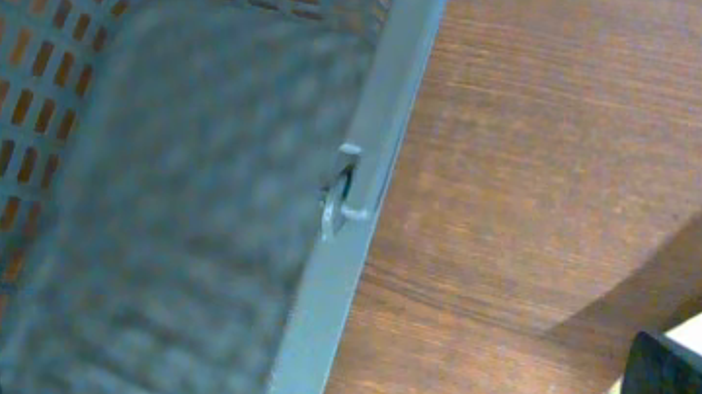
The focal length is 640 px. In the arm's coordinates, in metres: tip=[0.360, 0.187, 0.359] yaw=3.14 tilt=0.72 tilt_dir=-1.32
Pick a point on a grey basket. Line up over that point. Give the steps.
Grey basket: pixel (69, 8)
Where the gripper would land: (423, 314)
Gap right in the image ≈ -0.241 m
Gap up in the image ≈ 0.214 m
Image right, in the arm's axes = (cos(yaw), sin(yaw)) = (cos(3.14), sin(3.14)) = (-1.000, 0.002)
Image up, in the arm's axes = (-sin(yaw), cos(yaw)) = (-0.002, -1.000)
Move = gap right * image right + gap up * image up = -0.241 * (-1.000, 0.002) + 0.214 * (-0.002, -1.000) = (0.241, -0.214) m
Goal = tip + move = (0.360, 0.187) + (0.241, -0.214) = (0.601, -0.027) m
Length of the move = sqrt(0.241^2 + (-0.214)^2) = 0.322 m
Lined up to begin with (within 0.02 m)? 0.322 >= 0.02, so no
